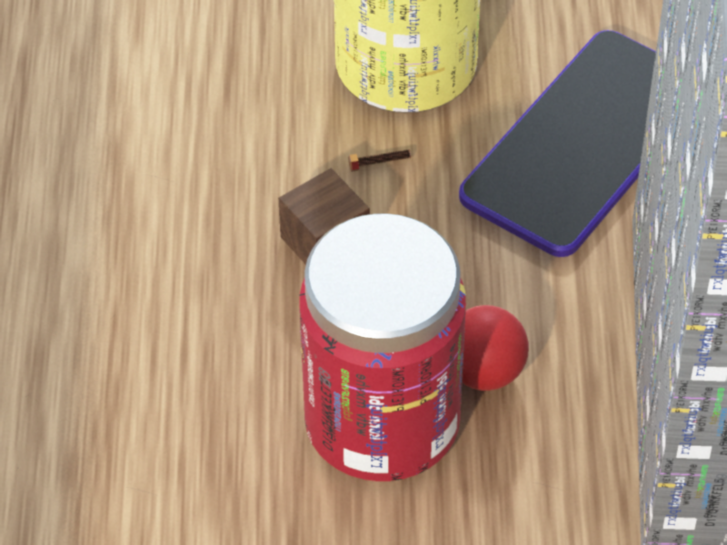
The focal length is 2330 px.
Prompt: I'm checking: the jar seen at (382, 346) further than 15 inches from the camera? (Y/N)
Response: Y

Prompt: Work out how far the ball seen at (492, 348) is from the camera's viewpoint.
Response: About 42.0 inches

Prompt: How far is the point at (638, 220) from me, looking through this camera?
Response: About 44.2 inches

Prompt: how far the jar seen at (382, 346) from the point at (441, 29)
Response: About 9.1 inches

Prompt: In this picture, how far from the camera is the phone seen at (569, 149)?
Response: About 46.3 inches

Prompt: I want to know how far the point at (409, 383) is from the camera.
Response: About 39.4 inches

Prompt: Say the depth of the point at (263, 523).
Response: About 41.5 inches

